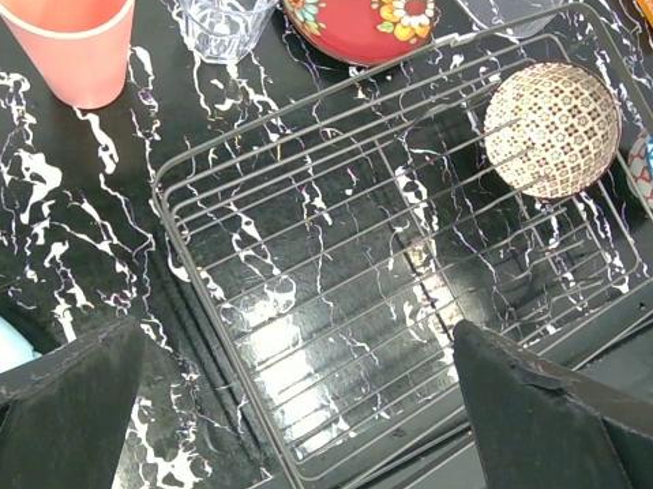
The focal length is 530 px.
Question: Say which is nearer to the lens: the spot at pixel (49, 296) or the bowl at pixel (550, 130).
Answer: spot at pixel (49, 296)

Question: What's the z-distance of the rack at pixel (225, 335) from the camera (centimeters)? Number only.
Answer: 42.1

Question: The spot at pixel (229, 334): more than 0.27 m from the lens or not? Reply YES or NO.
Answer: YES

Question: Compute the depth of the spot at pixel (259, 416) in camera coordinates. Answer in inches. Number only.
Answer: 16.3

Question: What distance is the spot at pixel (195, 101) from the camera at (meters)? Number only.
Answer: 0.456

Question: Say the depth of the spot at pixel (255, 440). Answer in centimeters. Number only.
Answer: 41.8

